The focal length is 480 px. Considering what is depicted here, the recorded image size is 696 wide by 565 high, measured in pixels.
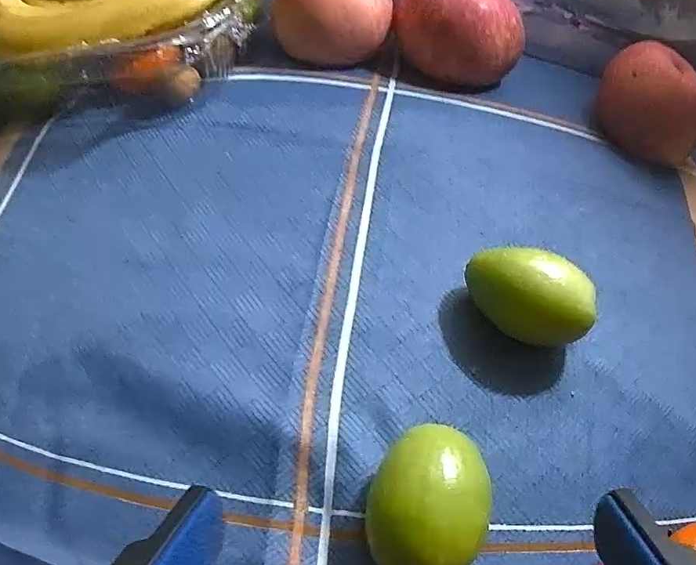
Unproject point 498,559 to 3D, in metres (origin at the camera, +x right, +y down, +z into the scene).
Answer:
(0.051, 0.096, 0.141)

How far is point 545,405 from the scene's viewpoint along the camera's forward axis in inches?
6.73

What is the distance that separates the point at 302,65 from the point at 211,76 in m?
0.054

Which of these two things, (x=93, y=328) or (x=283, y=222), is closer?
(x=93, y=328)

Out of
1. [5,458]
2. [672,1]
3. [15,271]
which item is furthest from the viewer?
[672,1]

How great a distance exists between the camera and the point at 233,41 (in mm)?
246

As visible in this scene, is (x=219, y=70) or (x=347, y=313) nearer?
(x=347, y=313)

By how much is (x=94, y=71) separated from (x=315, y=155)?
14.1 centimetres

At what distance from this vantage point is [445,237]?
8.24 inches

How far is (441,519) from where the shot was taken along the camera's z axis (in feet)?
0.390

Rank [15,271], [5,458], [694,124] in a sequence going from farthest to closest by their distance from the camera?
[694,124] > [15,271] > [5,458]

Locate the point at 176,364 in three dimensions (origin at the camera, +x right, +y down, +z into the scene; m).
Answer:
(-0.065, 0.029, 0.171)

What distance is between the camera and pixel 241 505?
0.148 metres

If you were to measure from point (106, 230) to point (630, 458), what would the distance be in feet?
0.815

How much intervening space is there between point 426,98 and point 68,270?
8.09 inches

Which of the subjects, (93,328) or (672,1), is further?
(672,1)

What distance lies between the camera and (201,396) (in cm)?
16.6

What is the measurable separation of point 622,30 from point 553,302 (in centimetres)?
25.1

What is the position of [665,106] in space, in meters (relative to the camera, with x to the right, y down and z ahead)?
(0.174, -0.108, 0.217)

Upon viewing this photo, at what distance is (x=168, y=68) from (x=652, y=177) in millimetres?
284

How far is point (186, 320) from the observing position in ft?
0.595

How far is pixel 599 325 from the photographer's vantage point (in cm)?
19.0

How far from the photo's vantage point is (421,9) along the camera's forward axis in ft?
0.789
